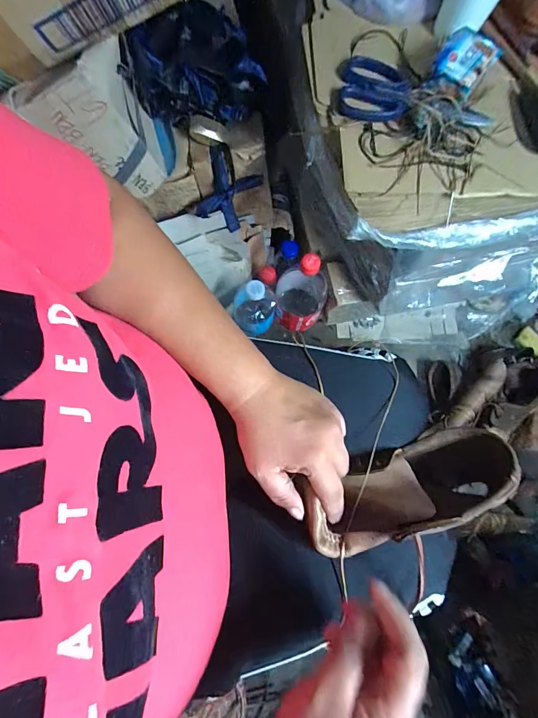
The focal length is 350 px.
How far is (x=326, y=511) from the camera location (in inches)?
11.25

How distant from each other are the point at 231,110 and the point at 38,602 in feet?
1.92

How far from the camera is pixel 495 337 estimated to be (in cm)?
85.0

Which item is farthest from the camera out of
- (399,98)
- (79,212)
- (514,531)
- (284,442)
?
(514,531)

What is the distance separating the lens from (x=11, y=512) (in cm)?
12.8

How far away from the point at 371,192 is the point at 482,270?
0.695 feet

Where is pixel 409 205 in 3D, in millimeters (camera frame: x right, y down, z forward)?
(157, -172, 400)

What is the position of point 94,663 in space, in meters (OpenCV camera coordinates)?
(-0.069, 0.121, 0.131)

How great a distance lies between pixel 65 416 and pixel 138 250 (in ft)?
0.56

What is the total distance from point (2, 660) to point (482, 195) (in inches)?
20.62

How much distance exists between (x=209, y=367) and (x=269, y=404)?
0.190ft

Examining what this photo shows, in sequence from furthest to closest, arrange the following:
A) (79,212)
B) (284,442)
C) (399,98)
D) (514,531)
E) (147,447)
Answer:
(514,531)
(399,98)
(284,442)
(79,212)
(147,447)

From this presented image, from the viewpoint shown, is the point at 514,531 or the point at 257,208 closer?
the point at 257,208

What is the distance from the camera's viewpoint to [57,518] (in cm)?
13.7

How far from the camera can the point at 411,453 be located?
1.210ft

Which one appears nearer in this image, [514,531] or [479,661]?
[479,661]

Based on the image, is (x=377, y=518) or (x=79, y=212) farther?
(x=377, y=518)

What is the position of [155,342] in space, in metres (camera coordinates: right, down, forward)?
(-0.092, -0.013, 0.278)

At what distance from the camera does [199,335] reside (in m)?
0.28

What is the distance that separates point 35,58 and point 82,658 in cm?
50.4

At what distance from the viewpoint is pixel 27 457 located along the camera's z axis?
13.3 cm

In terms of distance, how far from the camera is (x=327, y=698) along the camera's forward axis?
190 millimetres

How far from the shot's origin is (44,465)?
13.6cm
